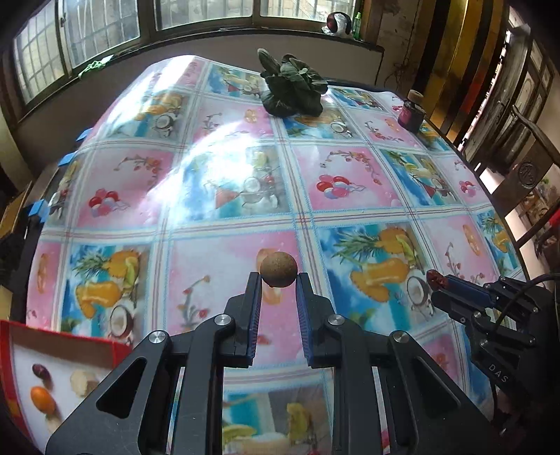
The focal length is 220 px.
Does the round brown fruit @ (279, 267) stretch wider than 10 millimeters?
Yes

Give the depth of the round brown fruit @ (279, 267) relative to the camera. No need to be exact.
11 centimeters

